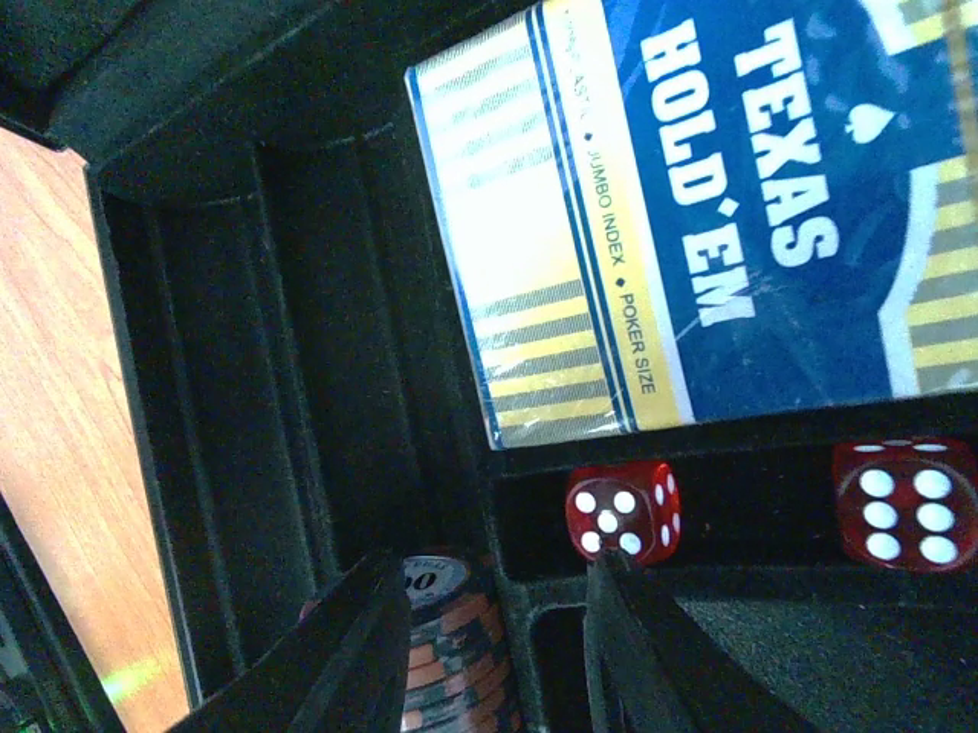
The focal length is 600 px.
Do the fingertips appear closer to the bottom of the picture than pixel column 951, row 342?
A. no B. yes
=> B. yes
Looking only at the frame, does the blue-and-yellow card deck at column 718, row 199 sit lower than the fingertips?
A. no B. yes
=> A. no
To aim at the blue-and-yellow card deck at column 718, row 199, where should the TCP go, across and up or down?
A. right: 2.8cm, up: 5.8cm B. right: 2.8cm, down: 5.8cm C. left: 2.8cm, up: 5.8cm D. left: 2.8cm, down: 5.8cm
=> A. right: 2.8cm, up: 5.8cm
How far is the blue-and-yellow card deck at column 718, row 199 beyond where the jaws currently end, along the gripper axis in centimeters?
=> 0.8cm
